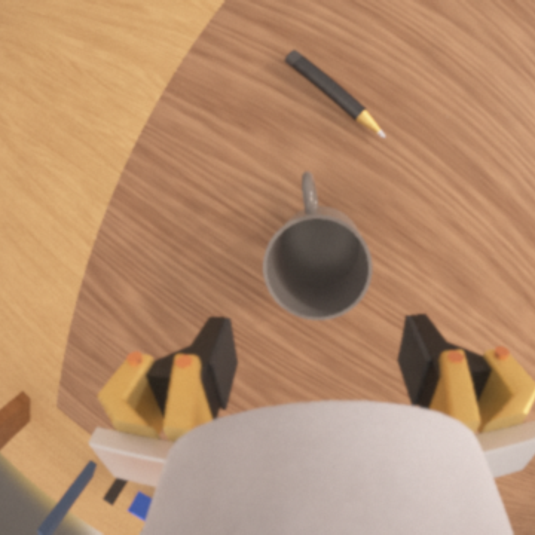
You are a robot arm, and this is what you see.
Q: As the gripper's camera sees it, which way, up or down, to aim at the marker at (332, 89)?
A: I'd say up.
Q: How much further along its pointing direction must the tool tip go to reach the level of the mug at (317, 260) (metres)?
A: I'd say 0.237 metres.
Q: Checking: how far is the marker at (332, 89) from my camera right now (metres)?
A: Roughly 0.288 metres.
Q: Where's the marker at (332, 89) relative to the claw, left or right?
A: From what I can see, right.
Q: how far do the fingers have to go forward to get to the surface at (483, 195)
Answer in metres.
A: Approximately 0.242 metres.
Q: Is the target, the surface at (247, 55), left or right of where the fingers are?
A: My answer: left.
